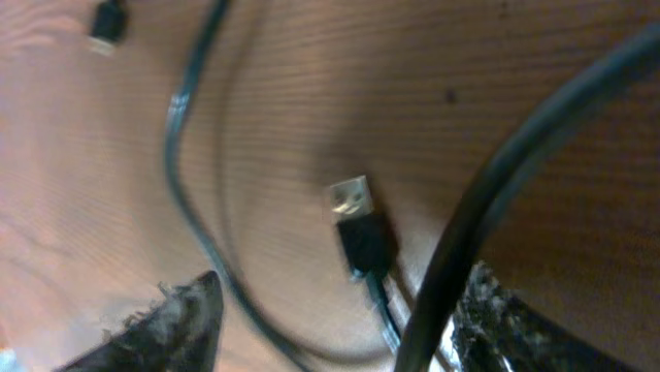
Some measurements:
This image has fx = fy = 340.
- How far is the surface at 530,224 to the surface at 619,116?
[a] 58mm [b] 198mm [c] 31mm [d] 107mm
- c
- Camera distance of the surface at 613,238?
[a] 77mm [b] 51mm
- a
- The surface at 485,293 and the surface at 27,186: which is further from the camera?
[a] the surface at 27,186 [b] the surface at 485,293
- a
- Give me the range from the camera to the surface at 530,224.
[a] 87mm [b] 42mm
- a
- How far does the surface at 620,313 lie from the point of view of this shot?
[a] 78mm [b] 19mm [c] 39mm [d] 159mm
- a
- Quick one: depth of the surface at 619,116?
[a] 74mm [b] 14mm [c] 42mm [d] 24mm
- a
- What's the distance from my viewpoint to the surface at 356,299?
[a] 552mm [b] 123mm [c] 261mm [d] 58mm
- b
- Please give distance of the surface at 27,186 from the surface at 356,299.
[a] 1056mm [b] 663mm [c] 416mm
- c
